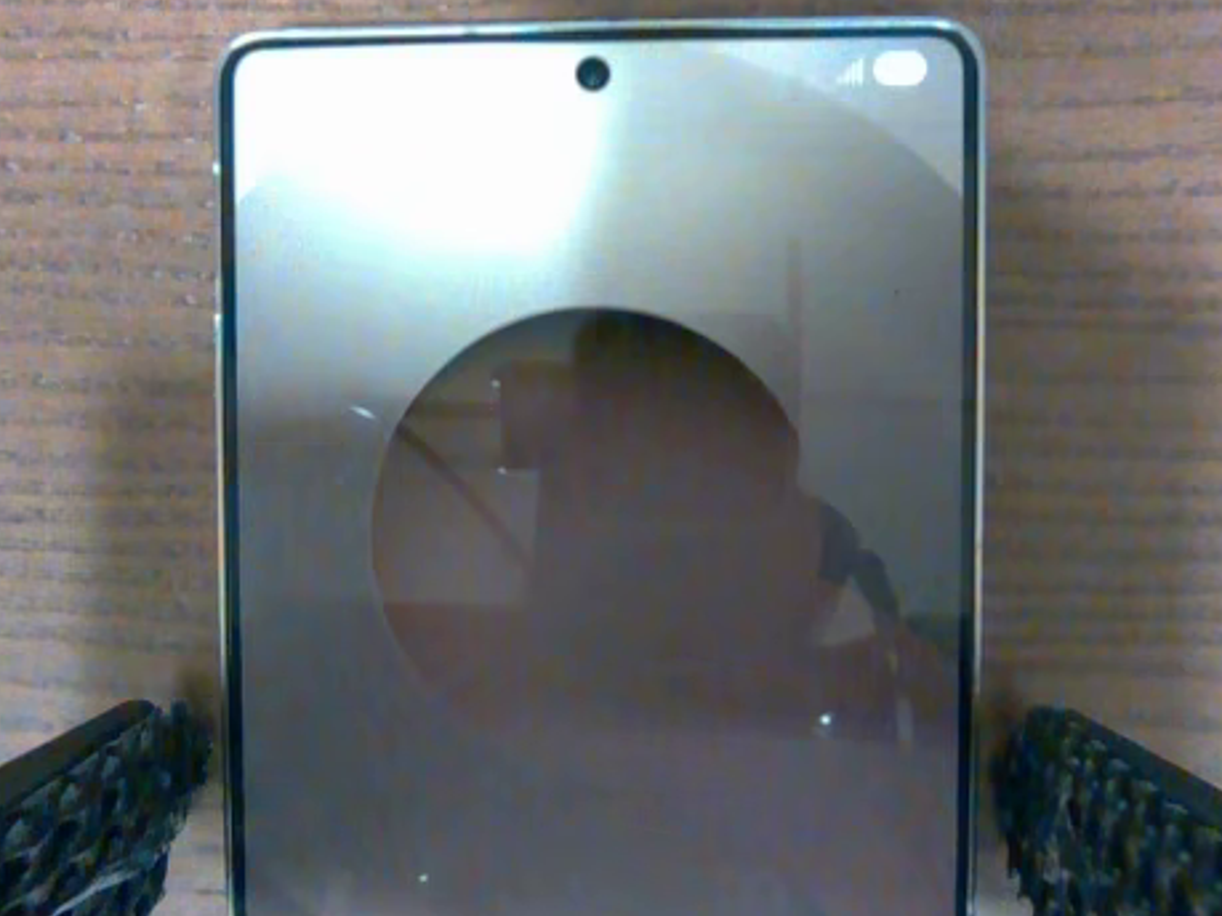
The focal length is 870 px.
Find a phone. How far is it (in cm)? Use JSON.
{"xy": [600, 320], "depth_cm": 8.6}
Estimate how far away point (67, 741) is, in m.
0.08
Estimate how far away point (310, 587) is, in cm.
8.7
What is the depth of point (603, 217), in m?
0.09
